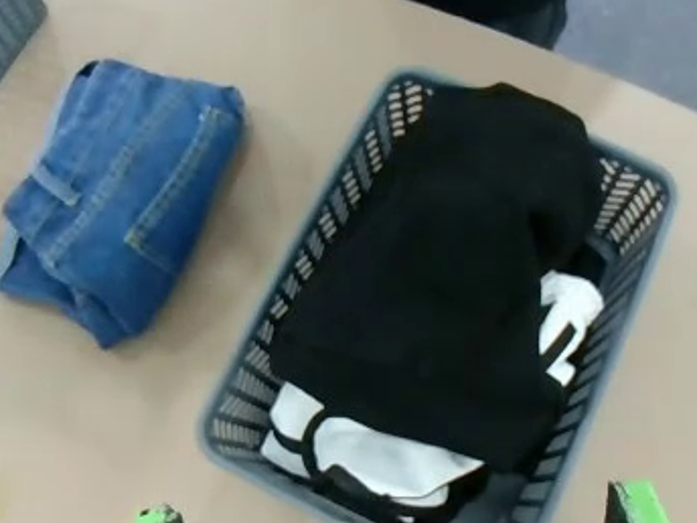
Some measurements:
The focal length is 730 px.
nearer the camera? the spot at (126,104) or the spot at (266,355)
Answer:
The spot at (266,355)
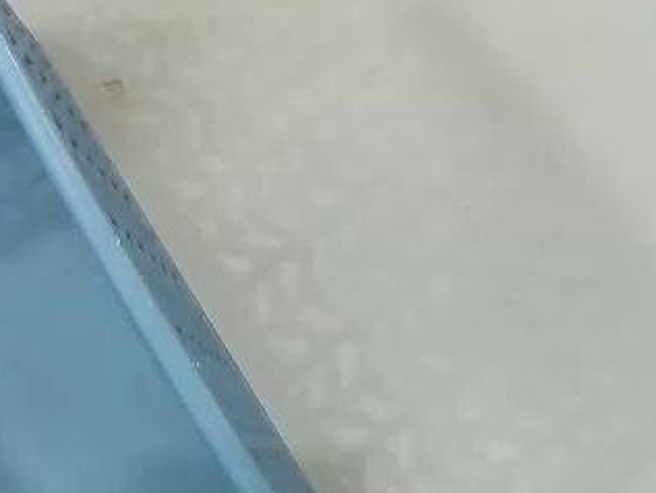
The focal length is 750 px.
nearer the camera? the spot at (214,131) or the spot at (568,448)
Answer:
The spot at (568,448)
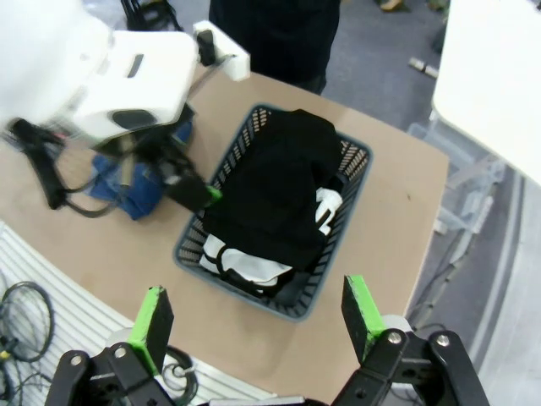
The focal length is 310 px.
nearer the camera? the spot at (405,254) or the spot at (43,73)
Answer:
The spot at (43,73)
